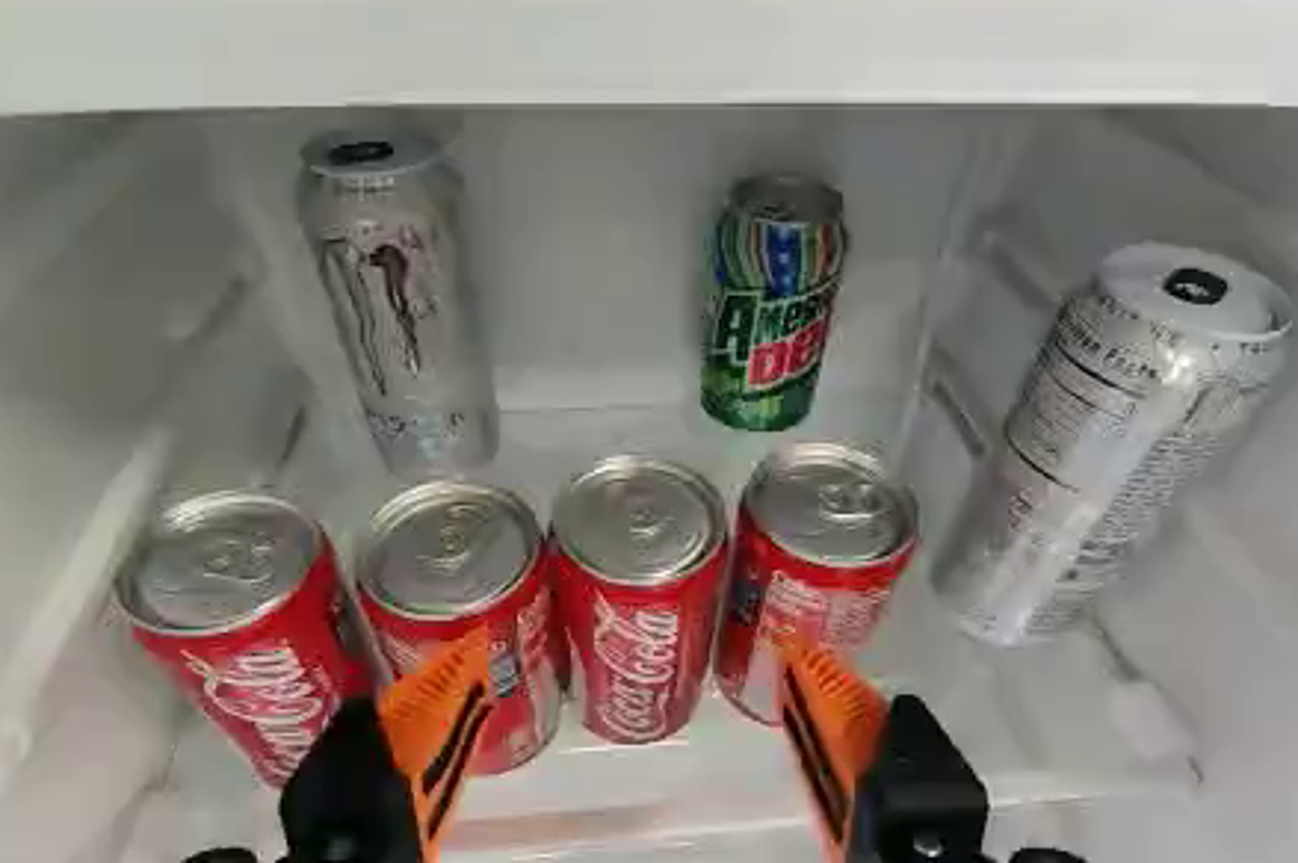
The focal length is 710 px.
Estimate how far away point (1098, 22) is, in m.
0.09
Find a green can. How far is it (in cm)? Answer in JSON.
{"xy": [776, 302], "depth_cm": 33.9}
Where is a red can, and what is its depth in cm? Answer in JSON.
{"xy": [637, 592], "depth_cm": 20.8}
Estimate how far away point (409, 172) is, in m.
0.27
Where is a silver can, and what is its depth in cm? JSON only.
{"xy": [403, 302], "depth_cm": 29.3}
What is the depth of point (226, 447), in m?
0.32
